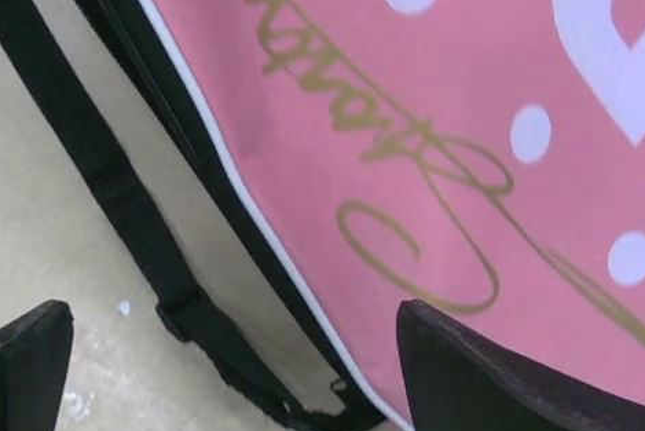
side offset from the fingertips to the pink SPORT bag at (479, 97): right: 3.4 inches
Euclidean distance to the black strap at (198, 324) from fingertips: 3.8 inches
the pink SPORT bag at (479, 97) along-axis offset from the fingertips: 3.7 inches
